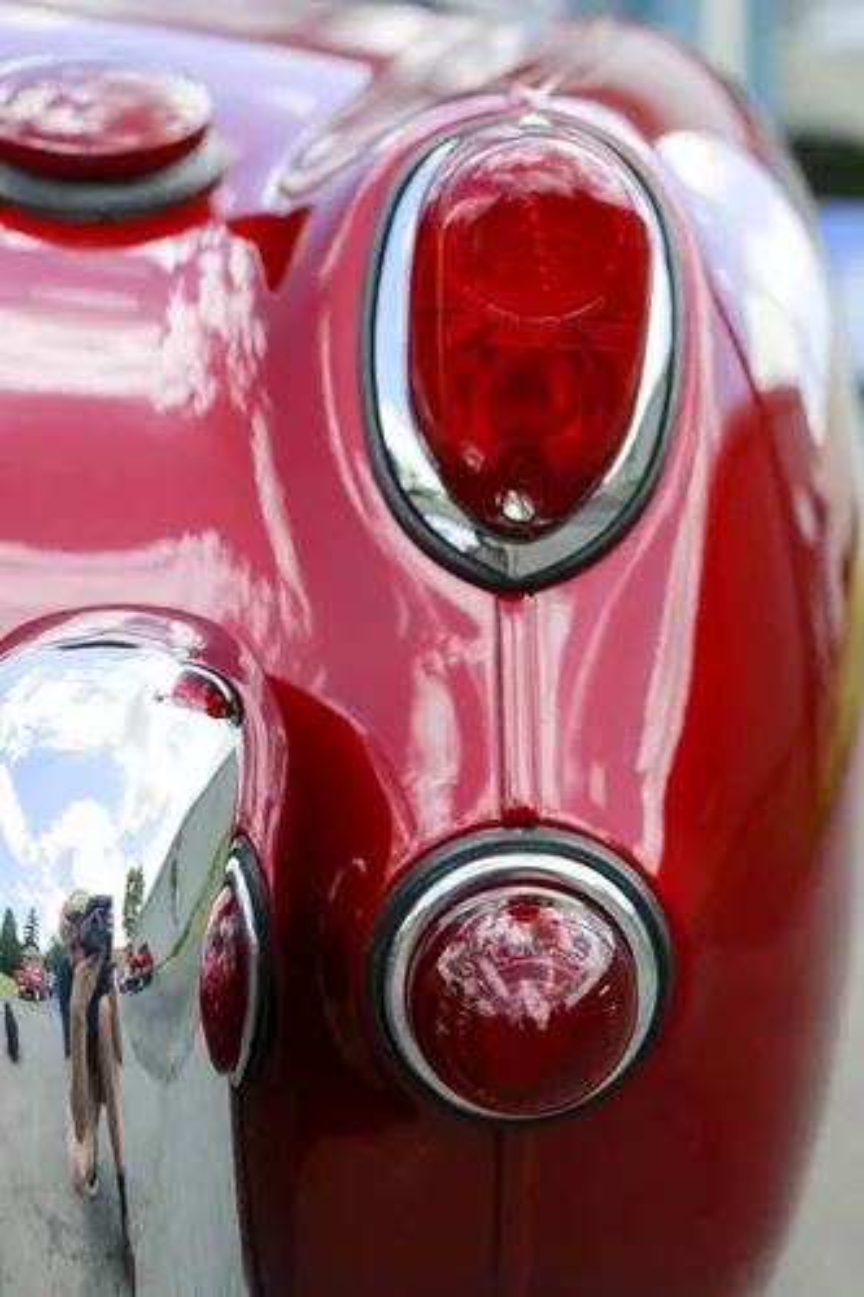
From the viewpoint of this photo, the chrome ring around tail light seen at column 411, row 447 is 28 inches away.
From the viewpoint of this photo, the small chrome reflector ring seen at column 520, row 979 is 27 inches away.
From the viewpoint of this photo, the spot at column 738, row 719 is 29 inches away.
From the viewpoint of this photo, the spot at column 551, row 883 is 27 inches away.
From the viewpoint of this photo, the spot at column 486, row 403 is 28 inches away.
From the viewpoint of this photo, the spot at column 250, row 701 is 27 inches away.
